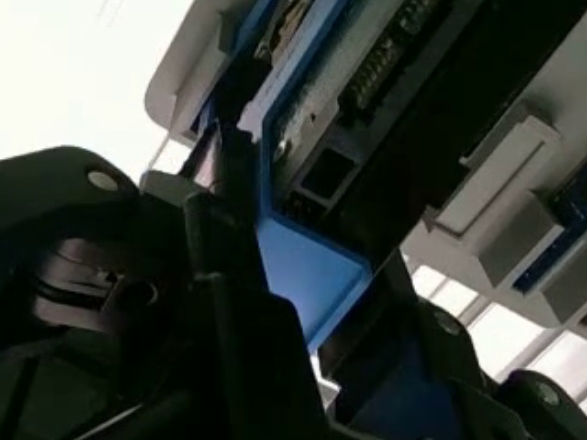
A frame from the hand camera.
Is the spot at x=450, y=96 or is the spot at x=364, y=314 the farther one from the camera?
The spot at x=364, y=314
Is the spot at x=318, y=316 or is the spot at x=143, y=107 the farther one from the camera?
The spot at x=143, y=107
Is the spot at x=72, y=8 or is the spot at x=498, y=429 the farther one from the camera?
The spot at x=72, y=8
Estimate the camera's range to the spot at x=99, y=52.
10.2 inches
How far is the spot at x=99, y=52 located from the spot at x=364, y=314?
6.6 inches
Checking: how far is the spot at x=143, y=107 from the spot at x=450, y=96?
7.2 inches
